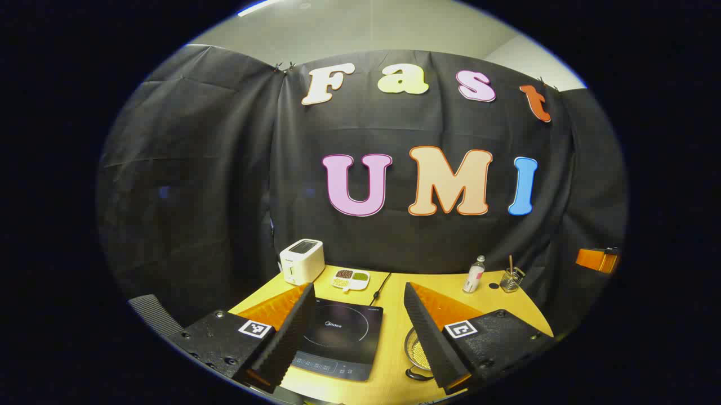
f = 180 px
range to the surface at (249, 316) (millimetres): 75
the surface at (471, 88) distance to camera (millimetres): 529
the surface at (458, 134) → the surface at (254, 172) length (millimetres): 967
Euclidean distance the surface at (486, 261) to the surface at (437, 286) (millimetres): 279
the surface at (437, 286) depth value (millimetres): 647
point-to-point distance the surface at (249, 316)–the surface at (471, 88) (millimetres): 1012
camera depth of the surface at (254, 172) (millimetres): 792
